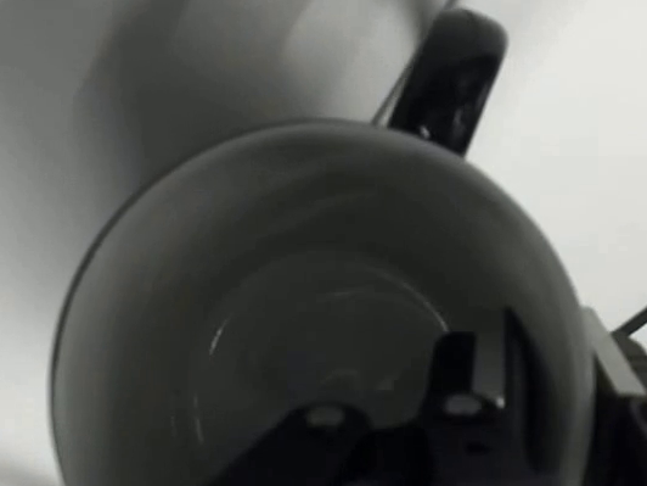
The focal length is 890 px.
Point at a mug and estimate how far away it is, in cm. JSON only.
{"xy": [324, 243], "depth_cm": 17.3}
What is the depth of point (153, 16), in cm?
17.2
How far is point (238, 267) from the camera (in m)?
0.171
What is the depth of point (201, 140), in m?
0.201
